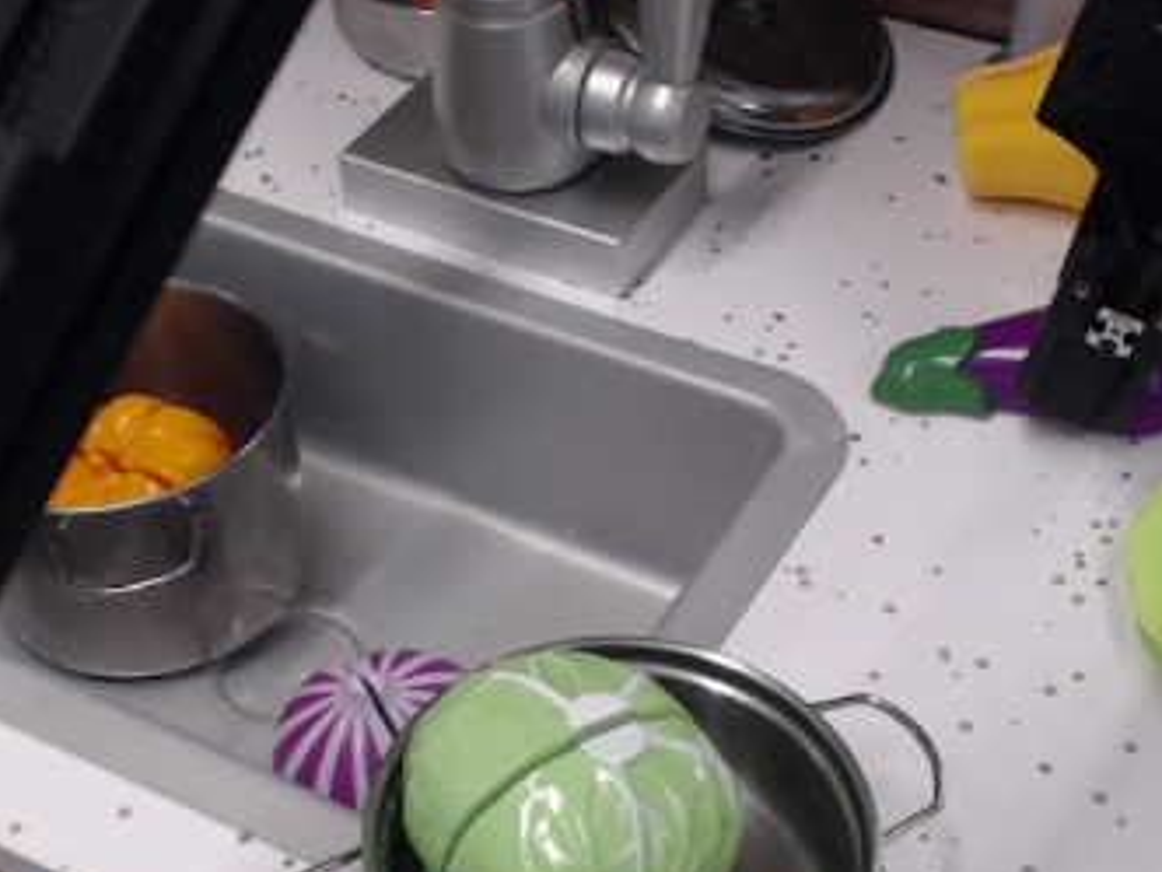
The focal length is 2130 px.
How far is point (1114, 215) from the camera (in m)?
0.55
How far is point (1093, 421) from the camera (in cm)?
51.8
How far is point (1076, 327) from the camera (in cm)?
49.2
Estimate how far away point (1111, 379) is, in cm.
50.8
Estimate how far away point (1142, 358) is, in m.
0.49
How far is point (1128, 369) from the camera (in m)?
0.51
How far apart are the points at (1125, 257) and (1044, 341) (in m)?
0.03
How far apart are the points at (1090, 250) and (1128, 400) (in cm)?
4.1
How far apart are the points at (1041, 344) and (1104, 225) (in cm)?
6.8
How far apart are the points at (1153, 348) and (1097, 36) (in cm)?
7.1
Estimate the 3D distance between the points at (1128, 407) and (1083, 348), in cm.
1.8
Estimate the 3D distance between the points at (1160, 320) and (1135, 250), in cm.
1.7
